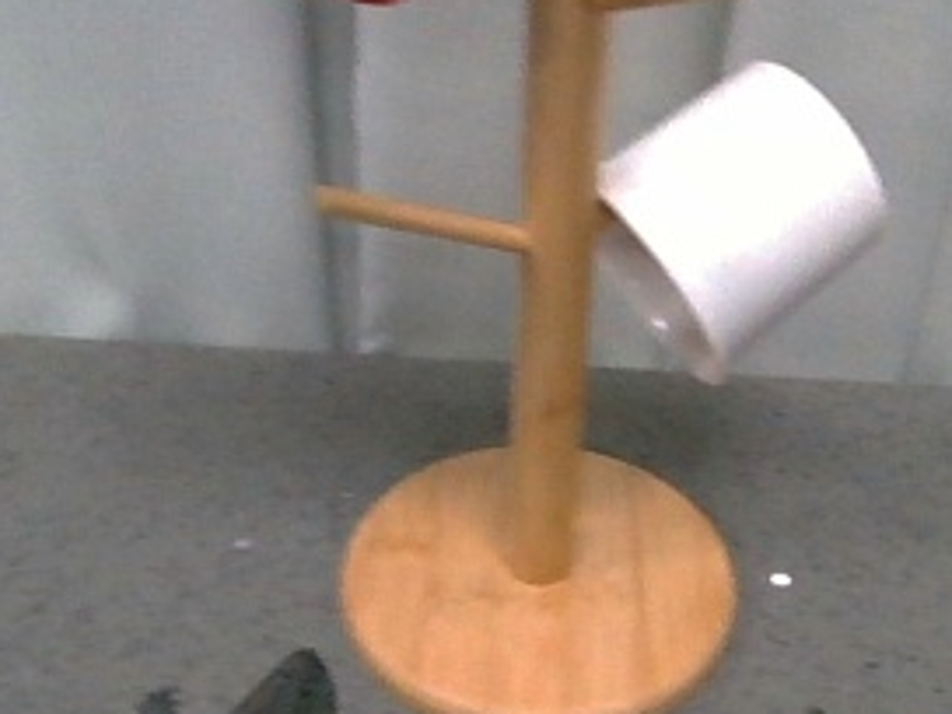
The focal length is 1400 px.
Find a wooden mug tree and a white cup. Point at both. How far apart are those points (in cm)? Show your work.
Wooden mug tree: at (537, 593), depth ≈ 45.6 cm
White cup: at (747, 197), depth ≈ 37.6 cm
Offset in the image plane ≈ 12.8 cm
Depth offset = 45.6 − 37.6 = 8.0 cm
Distance = √(offset in the image plane² + depth offset²) = √(12.8² + 8.0²) = 15.1 cm
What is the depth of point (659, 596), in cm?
45.8
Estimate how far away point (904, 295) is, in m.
0.561
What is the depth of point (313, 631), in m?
0.453
